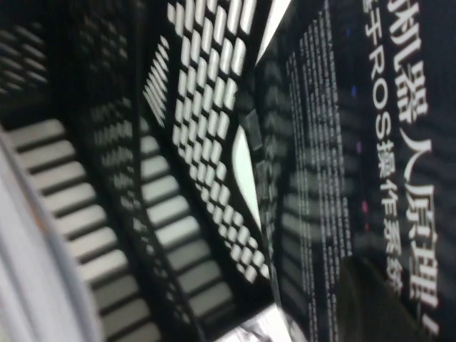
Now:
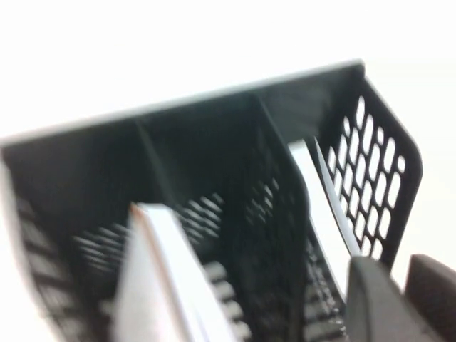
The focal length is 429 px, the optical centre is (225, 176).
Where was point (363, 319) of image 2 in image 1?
on the gripper
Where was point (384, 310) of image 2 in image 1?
on the gripper
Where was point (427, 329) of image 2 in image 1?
on the gripper
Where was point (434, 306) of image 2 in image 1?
on the gripper
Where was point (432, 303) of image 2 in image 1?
on the gripper
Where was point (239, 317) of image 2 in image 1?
[86, 177]
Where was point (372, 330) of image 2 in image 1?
on the gripper
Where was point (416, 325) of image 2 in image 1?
on the gripper
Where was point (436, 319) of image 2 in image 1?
on the gripper
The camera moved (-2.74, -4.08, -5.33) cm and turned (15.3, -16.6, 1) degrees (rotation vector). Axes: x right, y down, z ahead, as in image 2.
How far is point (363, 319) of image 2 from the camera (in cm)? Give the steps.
Match in image 1: it moves with the camera, so can't triangulate
Estimated depth ≈ 8.2 cm
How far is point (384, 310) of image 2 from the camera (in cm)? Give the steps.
Match in image 1: it moves with the camera, so can't triangulate
Estimated depth ≈ 8.0 cm
